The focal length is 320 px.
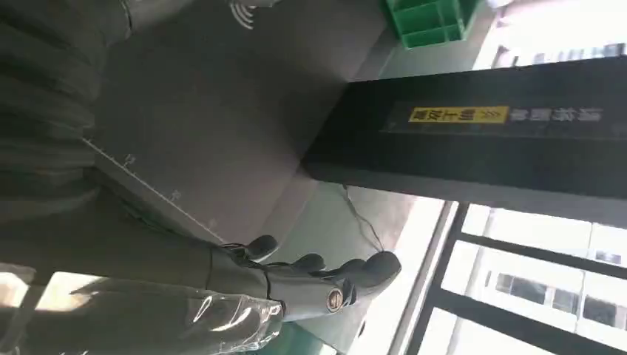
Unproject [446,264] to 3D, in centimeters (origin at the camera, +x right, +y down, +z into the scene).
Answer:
(85.8, 54.5, 205.2)

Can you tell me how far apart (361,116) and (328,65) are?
0.080 meters

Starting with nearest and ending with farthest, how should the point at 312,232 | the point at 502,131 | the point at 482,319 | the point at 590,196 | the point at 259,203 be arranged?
1. the point at 590,196
2. the point at 502,131
3. the point at 259,203
4. the point at 312,232
5. the point at 482,319

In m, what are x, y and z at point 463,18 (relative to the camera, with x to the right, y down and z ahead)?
(0.244, -0.262, 0.516)

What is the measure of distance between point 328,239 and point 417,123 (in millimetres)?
229

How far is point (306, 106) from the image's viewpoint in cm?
37.1

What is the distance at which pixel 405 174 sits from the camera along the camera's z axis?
0.291 metres

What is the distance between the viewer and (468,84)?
0.313 metres

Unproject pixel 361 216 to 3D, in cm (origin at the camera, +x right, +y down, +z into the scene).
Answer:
(8.1, 6.1, 53.9)

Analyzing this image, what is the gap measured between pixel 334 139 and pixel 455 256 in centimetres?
204.6

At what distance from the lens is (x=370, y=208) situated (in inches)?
21.90

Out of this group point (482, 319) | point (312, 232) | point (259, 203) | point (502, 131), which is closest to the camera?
point (502, 131)

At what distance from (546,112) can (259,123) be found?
0.251m

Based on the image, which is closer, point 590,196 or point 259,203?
point 590,196

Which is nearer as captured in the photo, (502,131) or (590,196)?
(590,196)

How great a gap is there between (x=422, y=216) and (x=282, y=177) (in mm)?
1748

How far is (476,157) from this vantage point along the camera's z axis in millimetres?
263

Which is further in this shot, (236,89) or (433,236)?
(433,236)

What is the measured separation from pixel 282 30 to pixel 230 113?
4.22 inches

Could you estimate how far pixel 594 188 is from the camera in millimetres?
207

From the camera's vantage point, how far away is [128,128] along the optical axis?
0.231 meters

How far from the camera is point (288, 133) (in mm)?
354

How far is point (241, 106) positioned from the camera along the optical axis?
0.302m
